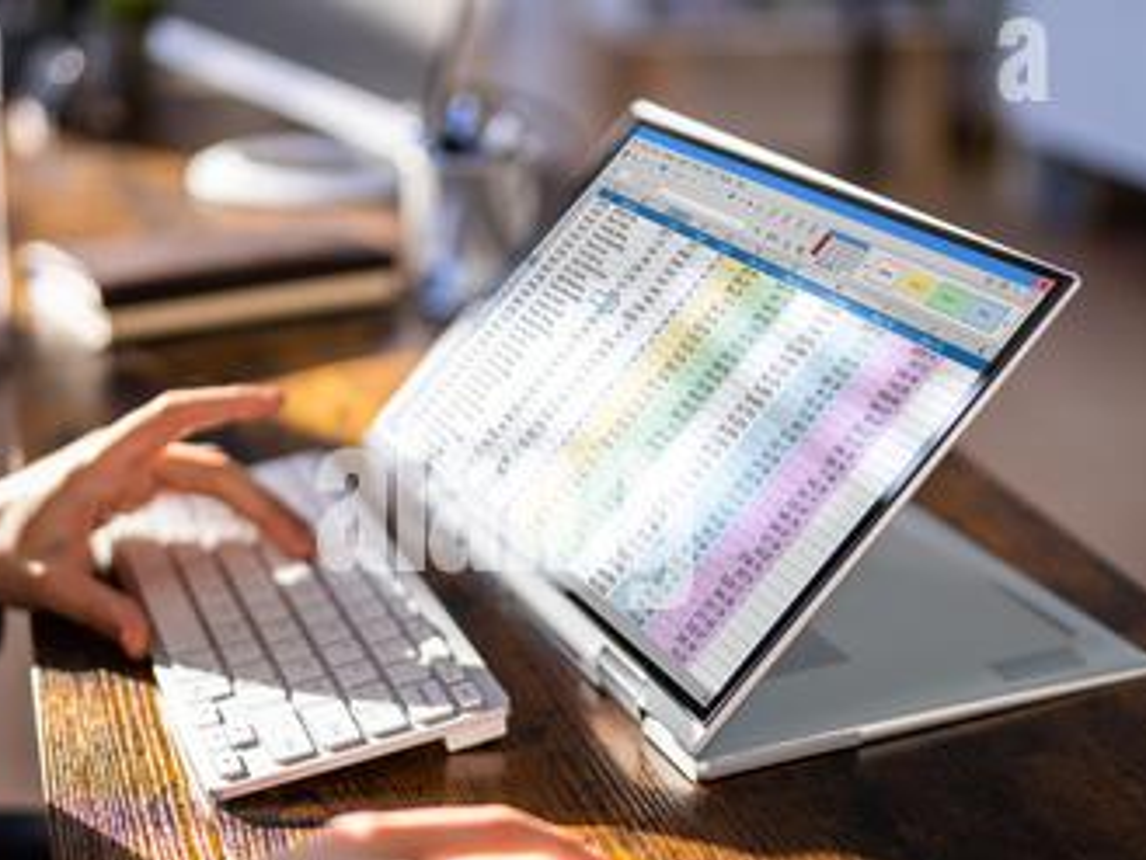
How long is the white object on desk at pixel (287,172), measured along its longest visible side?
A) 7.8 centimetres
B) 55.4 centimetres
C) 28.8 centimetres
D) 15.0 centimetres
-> D
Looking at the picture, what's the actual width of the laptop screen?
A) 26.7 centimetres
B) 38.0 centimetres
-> A
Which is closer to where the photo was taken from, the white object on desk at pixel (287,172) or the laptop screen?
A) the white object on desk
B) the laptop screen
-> B
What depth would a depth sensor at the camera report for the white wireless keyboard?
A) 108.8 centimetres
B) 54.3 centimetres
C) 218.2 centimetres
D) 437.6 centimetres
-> A
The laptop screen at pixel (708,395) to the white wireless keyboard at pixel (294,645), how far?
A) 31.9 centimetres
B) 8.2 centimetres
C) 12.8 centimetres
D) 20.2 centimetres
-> D
